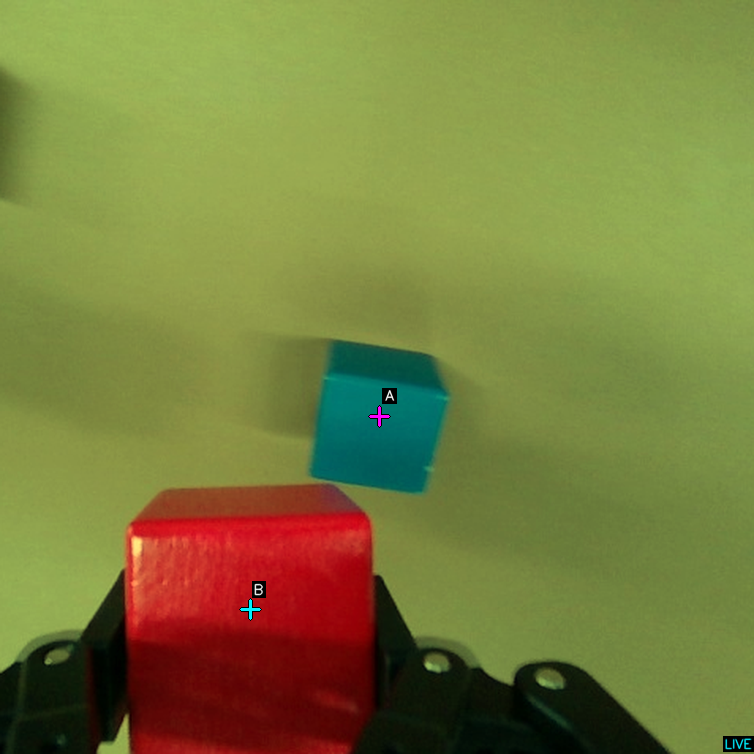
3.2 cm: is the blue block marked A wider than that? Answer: yes
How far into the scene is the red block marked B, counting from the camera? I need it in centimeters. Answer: approx. 12.5 cm
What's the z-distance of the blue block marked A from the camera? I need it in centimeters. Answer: approx. 24.8 cm
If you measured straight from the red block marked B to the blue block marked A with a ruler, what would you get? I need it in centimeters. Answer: approx. 13.4 cm
